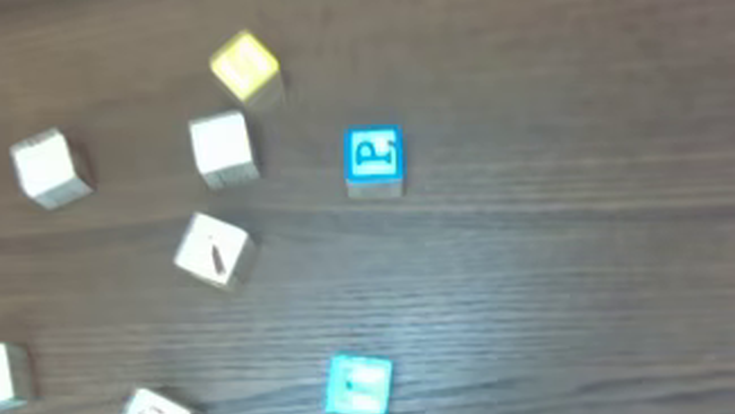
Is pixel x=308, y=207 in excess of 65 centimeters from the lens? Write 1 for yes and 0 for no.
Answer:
0
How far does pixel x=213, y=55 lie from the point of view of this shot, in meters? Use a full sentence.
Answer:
From the viewpoint of this photo, pixel x=213, y=55 is 0.452 meters away.
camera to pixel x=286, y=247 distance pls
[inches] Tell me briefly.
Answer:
The distance from the camera to pixel x=286, y=247 is 16.2 inches.
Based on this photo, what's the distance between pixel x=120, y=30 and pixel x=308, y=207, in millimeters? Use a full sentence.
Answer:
Measured in 3D, the distance from pixel x=120, y=30 to pixel x=308, y=207 is 173 millimeters.
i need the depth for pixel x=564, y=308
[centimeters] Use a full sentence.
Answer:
From the viewpoint of this photo, pixel x=564, y=308 is 39.5 centimeters away.
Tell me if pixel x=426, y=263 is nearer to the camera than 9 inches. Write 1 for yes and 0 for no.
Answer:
0
